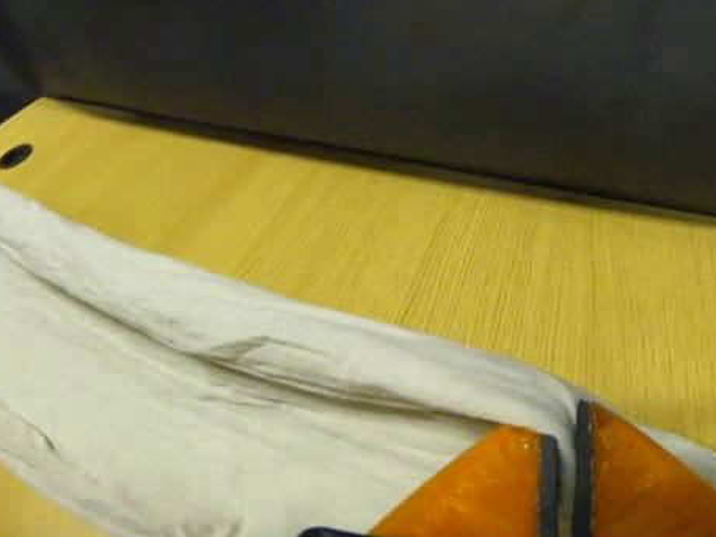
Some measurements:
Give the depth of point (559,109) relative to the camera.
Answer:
Close to 35.7 centimeters.
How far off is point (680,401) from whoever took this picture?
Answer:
Approximately 26.3 centimeters.
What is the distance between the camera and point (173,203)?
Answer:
It's roughly 46.2 centimeters from the lens.
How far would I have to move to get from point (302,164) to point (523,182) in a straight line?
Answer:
My estimate is 22.0 centimeters.
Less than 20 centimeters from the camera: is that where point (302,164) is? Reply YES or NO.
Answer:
NO
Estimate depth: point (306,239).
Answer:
41.7 centimeters from the camera.
